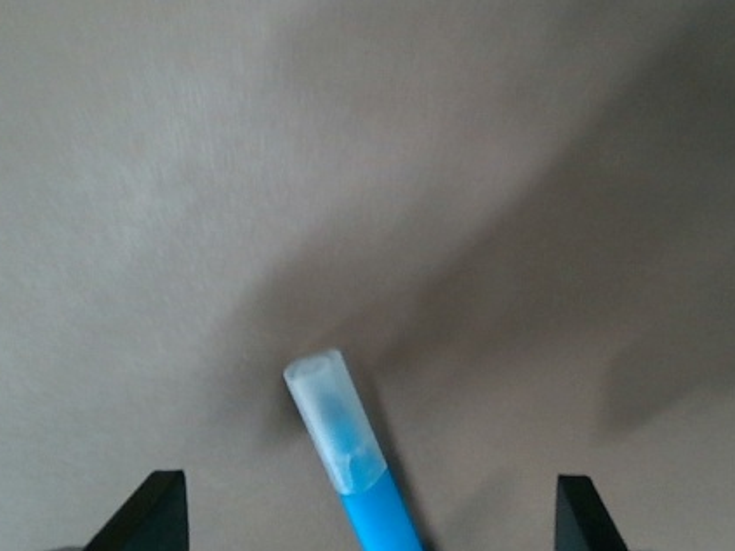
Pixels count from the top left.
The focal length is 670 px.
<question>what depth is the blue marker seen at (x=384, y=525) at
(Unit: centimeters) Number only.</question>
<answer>18.4</answer>
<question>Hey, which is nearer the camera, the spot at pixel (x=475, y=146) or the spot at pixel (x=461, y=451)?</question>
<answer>spot at pixel (x=475, y=146)</answer>
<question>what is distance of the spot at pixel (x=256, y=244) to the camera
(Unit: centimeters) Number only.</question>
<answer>17.4</answer>
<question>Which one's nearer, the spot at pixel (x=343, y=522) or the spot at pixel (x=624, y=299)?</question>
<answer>spot at pixel (x=624, y=299)</answer>
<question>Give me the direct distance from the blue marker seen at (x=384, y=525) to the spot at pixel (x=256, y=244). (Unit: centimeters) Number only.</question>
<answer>8.3</answer>
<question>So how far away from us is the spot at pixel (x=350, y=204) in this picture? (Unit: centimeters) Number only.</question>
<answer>16.8</answer>
